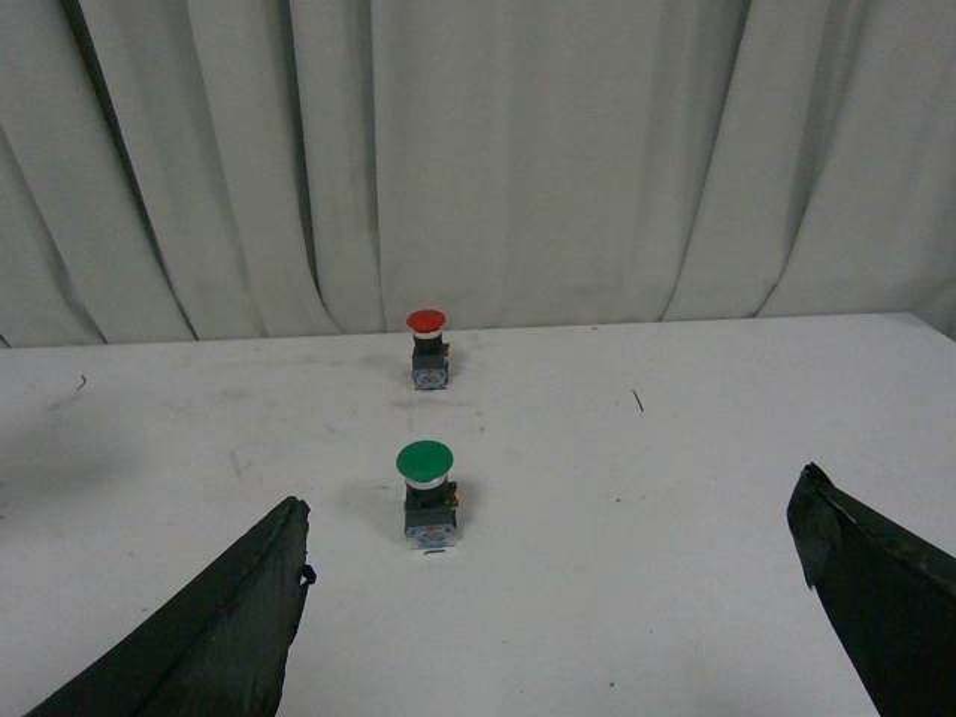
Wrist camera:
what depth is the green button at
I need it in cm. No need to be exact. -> It's roughly 39 cm from the lens.
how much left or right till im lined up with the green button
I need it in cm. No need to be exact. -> It comes to 5 cm to the left.
